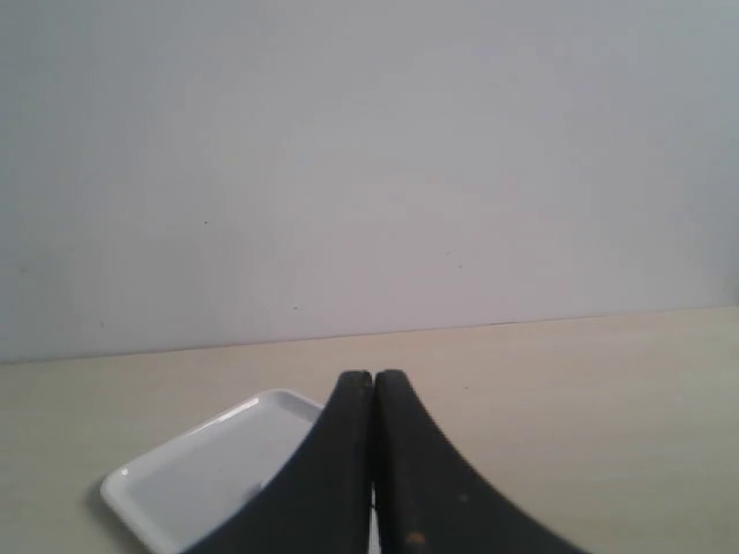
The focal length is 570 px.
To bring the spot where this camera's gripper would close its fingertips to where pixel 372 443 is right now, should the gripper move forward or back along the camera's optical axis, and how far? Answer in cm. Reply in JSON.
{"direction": "back", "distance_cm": 2.2}

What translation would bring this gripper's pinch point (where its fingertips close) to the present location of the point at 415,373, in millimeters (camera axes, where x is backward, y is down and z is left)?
(-511, 98, -51)

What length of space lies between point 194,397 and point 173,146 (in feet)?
0.92

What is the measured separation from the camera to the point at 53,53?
1.969 feet

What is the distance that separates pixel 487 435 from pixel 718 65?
47.4 centimetres

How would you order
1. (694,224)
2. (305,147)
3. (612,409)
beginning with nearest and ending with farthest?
1. (612,409)
2. (305,147)
3. (694,224)

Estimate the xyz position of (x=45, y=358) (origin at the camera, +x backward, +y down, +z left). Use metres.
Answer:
(-0.734, 0.133, 0.412)

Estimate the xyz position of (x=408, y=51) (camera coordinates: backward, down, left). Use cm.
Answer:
(-61.0, -21.7, -4.3)

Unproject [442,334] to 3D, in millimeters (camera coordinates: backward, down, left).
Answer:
(-723, 101, -95)

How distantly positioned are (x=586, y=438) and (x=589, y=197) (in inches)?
11.67

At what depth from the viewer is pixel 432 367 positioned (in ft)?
2.10

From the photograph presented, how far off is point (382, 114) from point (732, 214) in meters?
0.44

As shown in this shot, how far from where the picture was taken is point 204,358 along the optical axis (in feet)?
2.33

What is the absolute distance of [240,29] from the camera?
0.60 meters

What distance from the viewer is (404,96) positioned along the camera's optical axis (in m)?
0.63

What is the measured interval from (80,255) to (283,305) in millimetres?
247

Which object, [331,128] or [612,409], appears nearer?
[612,409]

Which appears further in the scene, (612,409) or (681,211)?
(681,211)

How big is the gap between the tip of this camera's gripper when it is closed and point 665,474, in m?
0.43

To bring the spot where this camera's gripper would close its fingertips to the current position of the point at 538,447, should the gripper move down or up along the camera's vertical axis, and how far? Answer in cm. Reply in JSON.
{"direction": "down", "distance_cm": 13.2}

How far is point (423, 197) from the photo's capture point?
67.1 cm

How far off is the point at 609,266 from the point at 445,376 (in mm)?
264

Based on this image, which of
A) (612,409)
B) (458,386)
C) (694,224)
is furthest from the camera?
(694,224)

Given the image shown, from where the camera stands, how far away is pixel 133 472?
0.49 metres

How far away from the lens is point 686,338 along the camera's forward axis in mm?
667

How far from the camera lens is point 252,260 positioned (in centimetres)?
69.4

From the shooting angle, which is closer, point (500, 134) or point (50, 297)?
point (500, 134)
